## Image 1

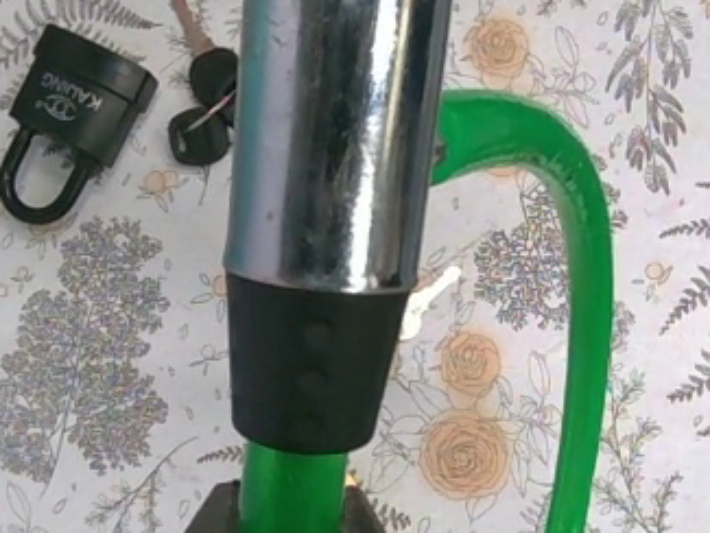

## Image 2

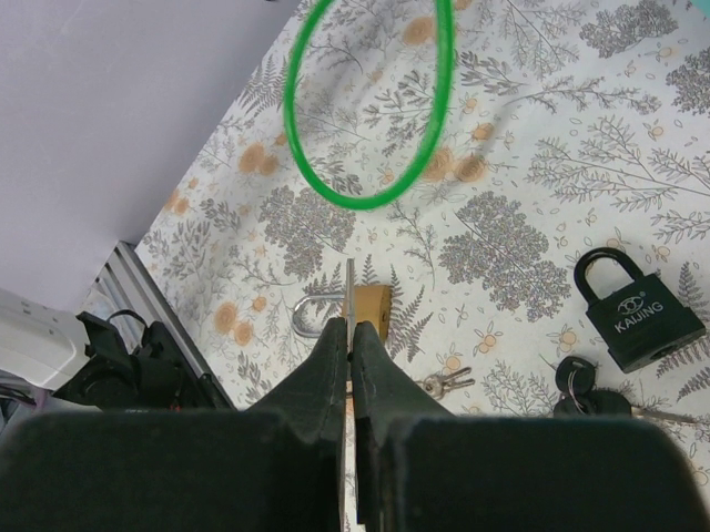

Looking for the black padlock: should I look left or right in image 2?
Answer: Right.
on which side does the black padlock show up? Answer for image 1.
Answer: Left.
